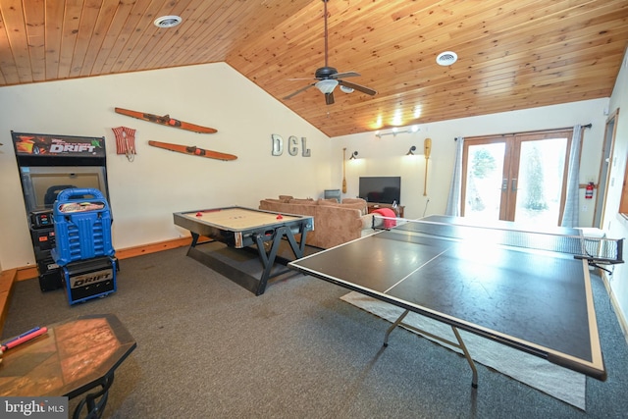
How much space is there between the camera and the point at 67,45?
8.74 ft

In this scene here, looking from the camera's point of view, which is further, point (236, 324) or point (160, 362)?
point (236, 324)

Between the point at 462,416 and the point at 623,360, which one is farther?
the point at 623,360

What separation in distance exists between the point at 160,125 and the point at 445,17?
4.64 m

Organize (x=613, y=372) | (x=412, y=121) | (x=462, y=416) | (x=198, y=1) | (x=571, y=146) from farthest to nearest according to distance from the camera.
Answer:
1. (x=412, y=121)
2. (x=571, y=146)
3. (x=198, y=1)
4. (x=613, y=372)
5. (x=462, y=416)

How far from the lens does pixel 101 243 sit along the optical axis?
2.95 m

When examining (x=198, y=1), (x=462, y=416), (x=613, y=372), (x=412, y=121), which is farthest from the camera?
(x=412, y=121)

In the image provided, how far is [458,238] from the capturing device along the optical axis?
2393 millimetres

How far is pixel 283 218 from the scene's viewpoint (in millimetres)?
3506

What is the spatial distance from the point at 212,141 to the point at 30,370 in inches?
183

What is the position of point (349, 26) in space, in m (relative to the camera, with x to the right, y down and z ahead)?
(0.51, -2.61, 3.65)

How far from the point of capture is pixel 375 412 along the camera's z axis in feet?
4.75

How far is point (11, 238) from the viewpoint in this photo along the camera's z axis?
11.3 feet

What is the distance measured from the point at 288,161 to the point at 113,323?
18.4 feet

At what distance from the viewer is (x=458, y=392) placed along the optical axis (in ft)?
5.17

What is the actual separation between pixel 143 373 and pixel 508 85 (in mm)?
5884

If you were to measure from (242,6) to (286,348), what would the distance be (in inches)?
148

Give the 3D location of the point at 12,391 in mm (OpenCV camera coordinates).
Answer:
(-1160, 698, 989)

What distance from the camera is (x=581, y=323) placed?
1.02 m

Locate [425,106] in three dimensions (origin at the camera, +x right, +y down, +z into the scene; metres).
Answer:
(2.27, -2.10, 5.24)

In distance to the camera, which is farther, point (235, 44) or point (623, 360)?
point (235, 44)

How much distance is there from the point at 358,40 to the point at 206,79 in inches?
118

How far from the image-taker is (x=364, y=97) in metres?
5.28
